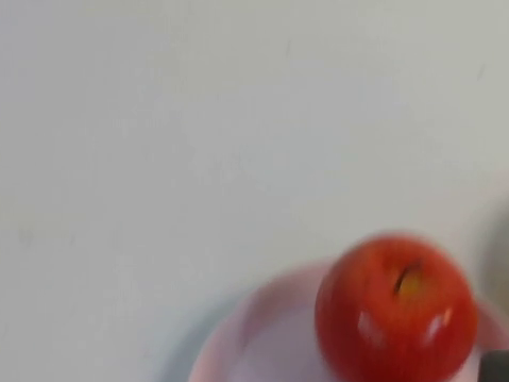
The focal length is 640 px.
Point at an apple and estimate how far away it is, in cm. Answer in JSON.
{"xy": [394, 311], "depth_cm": 28.9}
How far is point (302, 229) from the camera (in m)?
0.413
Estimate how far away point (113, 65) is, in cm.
50.9
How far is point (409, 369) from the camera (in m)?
0.292
